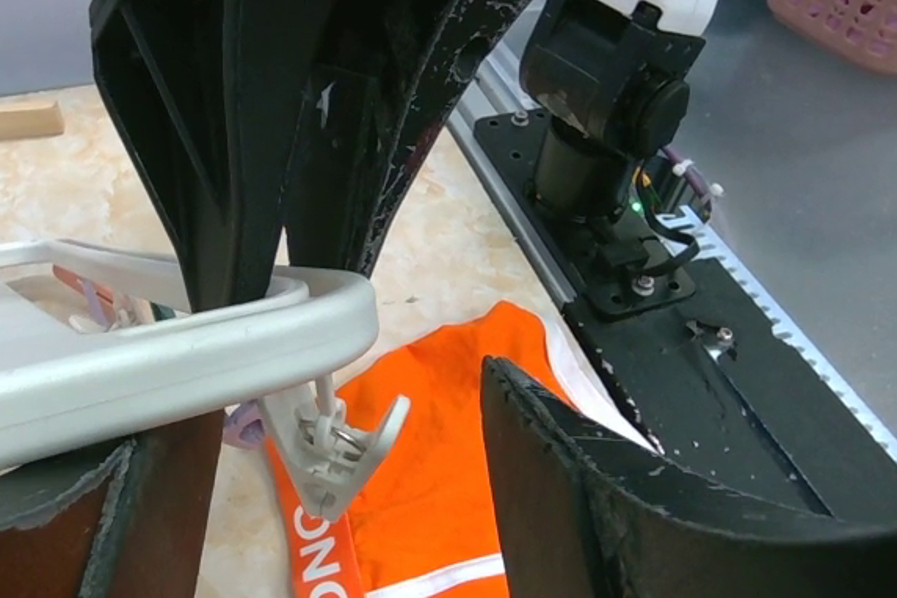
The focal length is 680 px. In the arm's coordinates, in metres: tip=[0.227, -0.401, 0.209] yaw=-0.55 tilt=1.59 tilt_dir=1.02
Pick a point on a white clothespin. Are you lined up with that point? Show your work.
White clothespin: pixel (325, 460)
Where the gripper would land if lowered vertically: (349, 375)
Gap right in the picture ≈ -0.005 m
Gap up in the picture ≈ -0.016 m
Picture right, in the arm's axes = (cos(yaw), sin(yaw)) = (cos(-0.55), sin(-0.55)) = (0.853, -0.523)
Picture up, in the arm's axes = (-sin(yaw), cos(yaw)) = (0.523, 0.853)
Move = gap right · picture right + gap up · picture up = -0.005 · (0.853, -0.523) + (-0.016) · (0.523, 0.853) = (-0.013, -0.011) m
Goal = tip + move = (0.227, -0.401) + (-0.013, -0.011) = (0.214, -0.412) m
Length of the move = √((-0.013)² + (-0.011)²) = 0.017 m
Lined up (within 0.02 m)? 0.017 < 0.02, so yes
